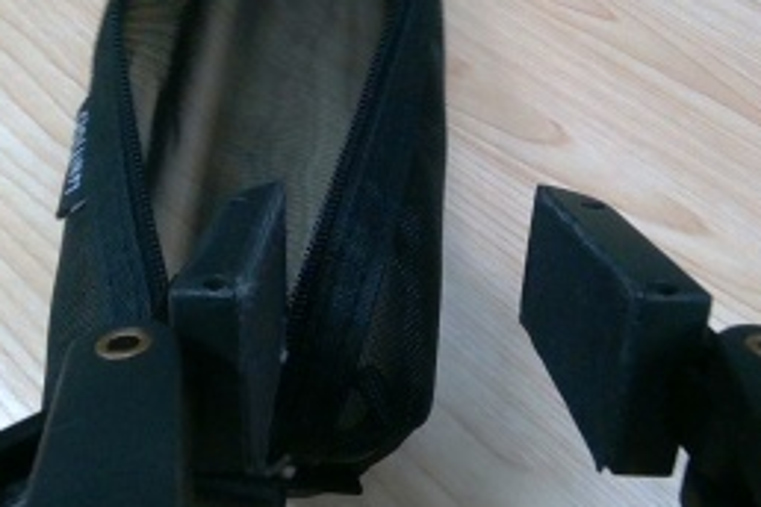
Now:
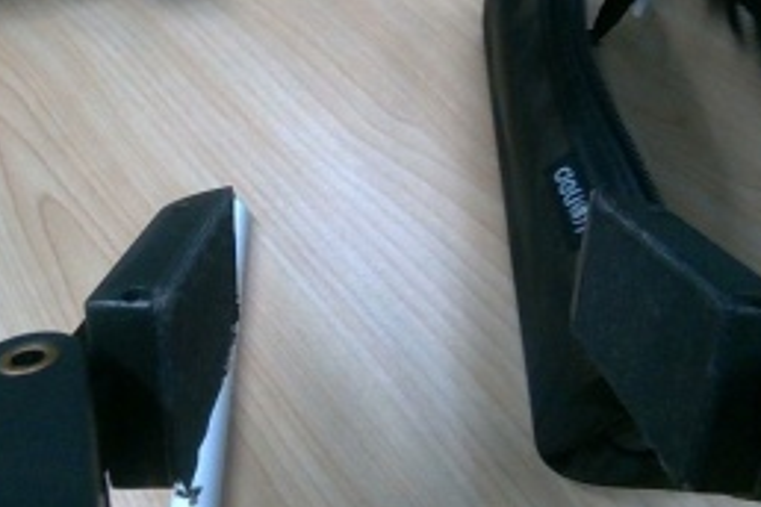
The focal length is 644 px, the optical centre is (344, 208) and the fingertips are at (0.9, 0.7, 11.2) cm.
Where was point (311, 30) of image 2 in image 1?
[15, 10]
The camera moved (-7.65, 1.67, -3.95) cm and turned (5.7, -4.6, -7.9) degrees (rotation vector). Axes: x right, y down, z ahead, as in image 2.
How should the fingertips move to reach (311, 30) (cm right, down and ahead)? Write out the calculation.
Match in image 1: (15, 10)
Lens distortion: small
Corrected for the turn = (15, 10) rotated by (-5.7, 4.6, 7.9) degrees = (109, 47)
Disparity in x = 109 - 311 = -202 px
Pixels from centre = 109 - 344 = -235 px
Depth = (focal length * move right - pixels from centre * move ahead) / disparity = (644 * (-7.65) - (-235) * (-3.95)) / (-202) = (-4926.6 - 928.25) / (-202) = -5854.85 / (-202) = 29.0 cm
Right of the camera = (x - centre x) * depth / focal length = (311 - 344) * 29.0 / 644 = -1.5 cm
Down from the camera = (y - centre y) * depth / focal length = (30 - 208) * 29.0 / 644 = -8.0 cm
Offset = (right, down, depth) - fingertips = (-1.5, -8.0, 29.0) - (0.9, 0.7, 11.2) = (-2.4, -8.7, 17.8) cm
Would the fingertips close on that exact spot? no
